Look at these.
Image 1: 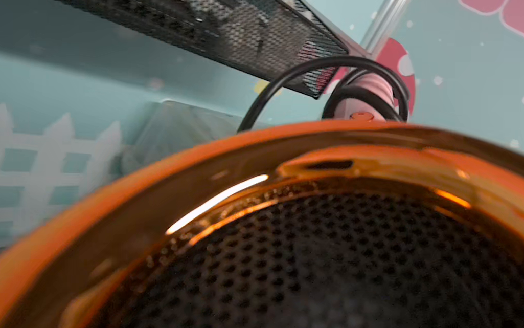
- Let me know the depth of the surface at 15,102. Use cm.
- 46.3 centimetres.
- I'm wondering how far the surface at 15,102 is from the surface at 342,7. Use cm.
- 53.6 centimetres.
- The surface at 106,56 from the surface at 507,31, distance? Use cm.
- 68.7 centimetres.
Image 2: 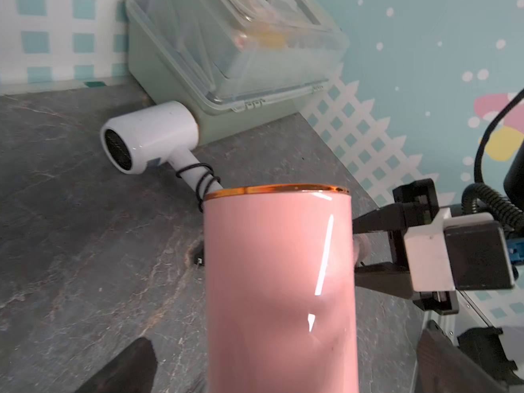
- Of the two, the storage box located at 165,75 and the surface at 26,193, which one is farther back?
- The storage box located at 165,75.
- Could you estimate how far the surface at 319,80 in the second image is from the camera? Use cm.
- 63.4 centimetres.
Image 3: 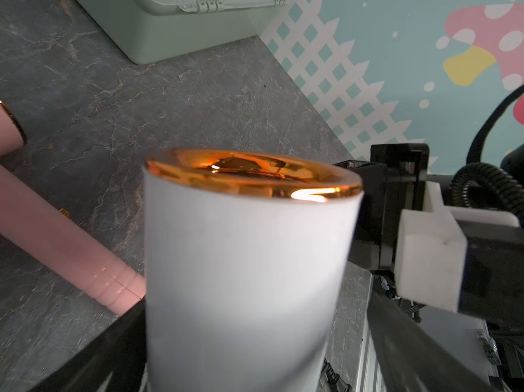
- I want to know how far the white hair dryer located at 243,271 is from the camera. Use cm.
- 5.4 centimetres.
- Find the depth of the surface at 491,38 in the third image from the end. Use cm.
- 60.5 centimetres.
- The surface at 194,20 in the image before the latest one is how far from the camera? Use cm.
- 36.7 centimetres.
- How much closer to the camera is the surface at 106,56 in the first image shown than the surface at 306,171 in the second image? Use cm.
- 14.2 centimetres.
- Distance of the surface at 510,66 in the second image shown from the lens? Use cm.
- 49.1 centimetres.
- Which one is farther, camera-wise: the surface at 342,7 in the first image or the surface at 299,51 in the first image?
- The surface at 342,7 in the first image.
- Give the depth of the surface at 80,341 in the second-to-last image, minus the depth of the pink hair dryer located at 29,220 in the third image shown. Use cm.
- 10.7 centimetres.
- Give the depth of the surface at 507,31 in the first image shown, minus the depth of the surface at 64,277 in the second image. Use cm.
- 28.3 centimetres.
